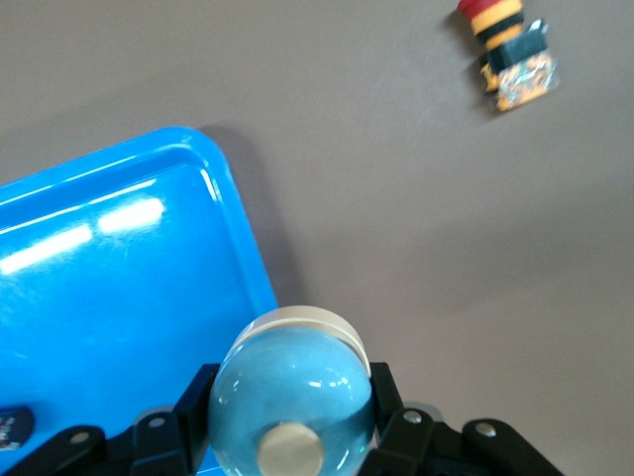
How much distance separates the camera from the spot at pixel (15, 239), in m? about 0.301 metres
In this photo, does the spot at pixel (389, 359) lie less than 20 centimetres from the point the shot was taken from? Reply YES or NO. NO
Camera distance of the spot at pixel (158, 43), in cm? about 27.5 centimetres
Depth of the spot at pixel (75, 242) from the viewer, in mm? about 300 millimetres
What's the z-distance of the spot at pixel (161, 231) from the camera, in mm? about 295 millimetres
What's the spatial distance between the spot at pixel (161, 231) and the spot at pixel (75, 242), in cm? about 7.1 centimetres
